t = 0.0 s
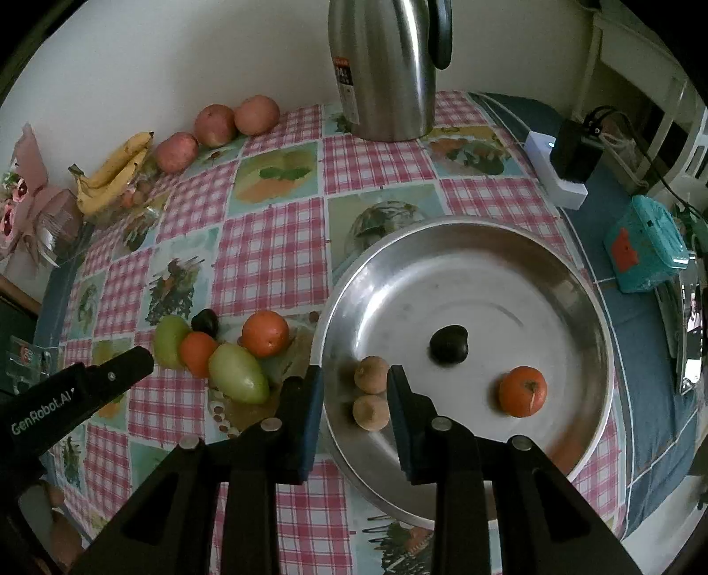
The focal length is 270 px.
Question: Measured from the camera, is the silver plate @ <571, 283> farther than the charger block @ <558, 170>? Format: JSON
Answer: {"value": false}

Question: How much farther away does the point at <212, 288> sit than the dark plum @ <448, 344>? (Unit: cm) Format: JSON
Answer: {"value_cm": 7.4}

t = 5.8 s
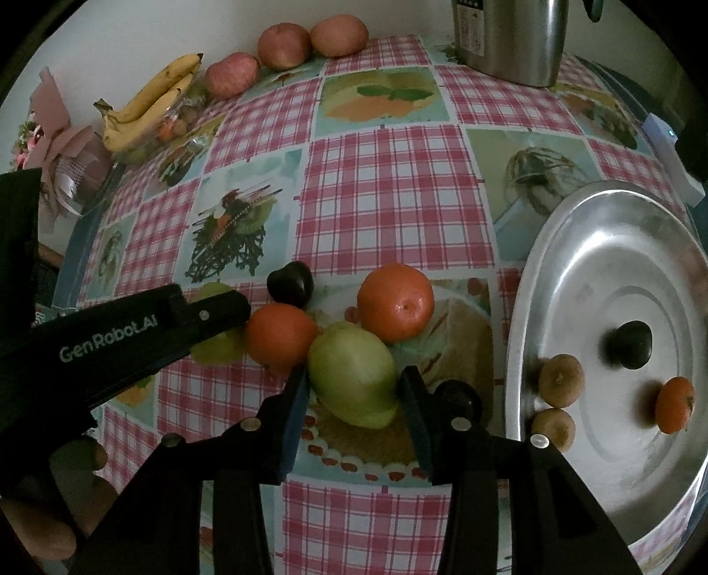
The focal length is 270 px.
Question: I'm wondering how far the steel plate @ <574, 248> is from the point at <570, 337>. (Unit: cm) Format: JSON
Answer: {"value_cm": 5.1}

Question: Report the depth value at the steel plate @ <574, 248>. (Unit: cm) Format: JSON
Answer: {"value_cm": 11.6}

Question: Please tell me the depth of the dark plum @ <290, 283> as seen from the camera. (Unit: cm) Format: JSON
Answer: {"value_cm": 14.3}

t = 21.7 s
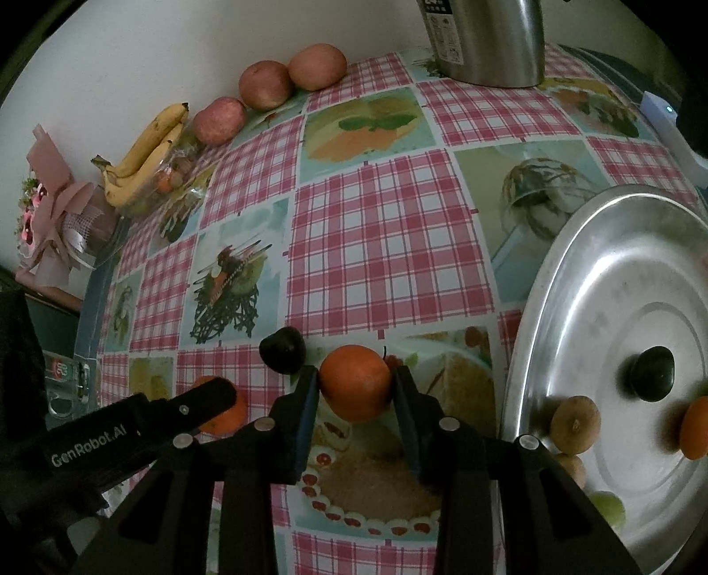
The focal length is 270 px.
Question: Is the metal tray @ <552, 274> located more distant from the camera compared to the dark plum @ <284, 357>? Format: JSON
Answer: {"value": false}

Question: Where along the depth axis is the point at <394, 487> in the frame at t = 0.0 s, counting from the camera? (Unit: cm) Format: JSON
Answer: {"value_cm": 14.6}

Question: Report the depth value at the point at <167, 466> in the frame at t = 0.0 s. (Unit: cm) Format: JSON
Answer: {"value_cm": 5.2}

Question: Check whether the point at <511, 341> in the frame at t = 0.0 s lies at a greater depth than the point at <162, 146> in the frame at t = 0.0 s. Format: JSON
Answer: {"value": false}

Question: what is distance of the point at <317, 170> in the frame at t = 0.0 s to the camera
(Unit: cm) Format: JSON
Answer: {"value_cm": 29.0}

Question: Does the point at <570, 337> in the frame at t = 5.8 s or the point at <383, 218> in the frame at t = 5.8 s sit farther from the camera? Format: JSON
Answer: {"value": "point at <383, 218> in the frame at t = 5.8 s"}

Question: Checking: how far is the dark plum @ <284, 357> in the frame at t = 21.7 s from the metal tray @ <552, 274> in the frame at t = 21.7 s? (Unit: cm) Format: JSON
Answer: {"value_cm": 13.5}

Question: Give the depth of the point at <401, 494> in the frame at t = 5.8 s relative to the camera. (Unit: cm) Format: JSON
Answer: {"value_cm": 11.8}

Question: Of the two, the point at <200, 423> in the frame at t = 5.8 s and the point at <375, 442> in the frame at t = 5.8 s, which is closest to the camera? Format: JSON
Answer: {"value": "point at <375, 442> in the frame at t = 5.8 s"}

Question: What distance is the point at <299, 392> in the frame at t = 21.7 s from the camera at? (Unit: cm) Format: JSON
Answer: {"value_cm": 9.7}

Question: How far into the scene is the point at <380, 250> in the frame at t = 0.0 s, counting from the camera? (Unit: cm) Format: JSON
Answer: {"value_cm": 19.9}

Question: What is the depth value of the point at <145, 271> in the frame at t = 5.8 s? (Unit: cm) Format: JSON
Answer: {"value_cm": 21.5}

